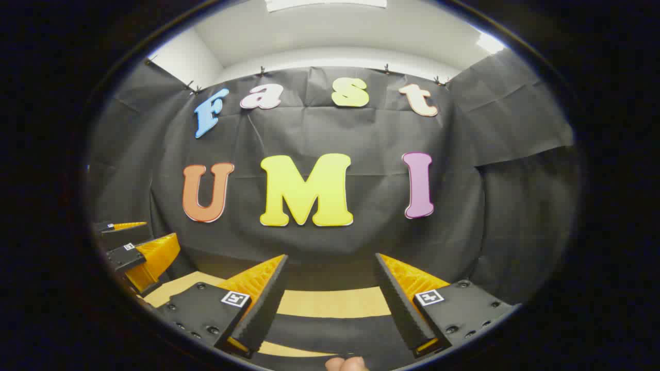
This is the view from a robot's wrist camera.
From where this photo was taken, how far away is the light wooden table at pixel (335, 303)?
Approx. 20.0 in
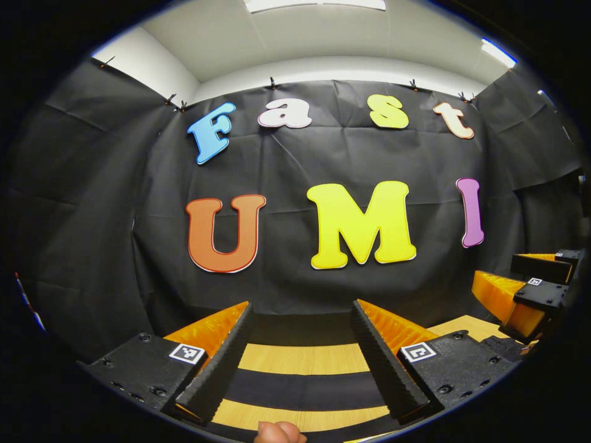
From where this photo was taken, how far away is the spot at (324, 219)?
Approx. 23.9 in
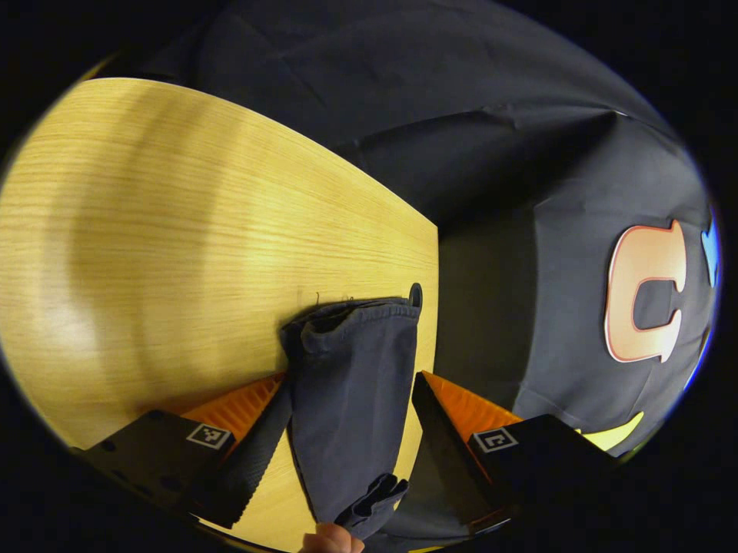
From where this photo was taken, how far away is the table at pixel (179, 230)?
Approx. 3.4 in
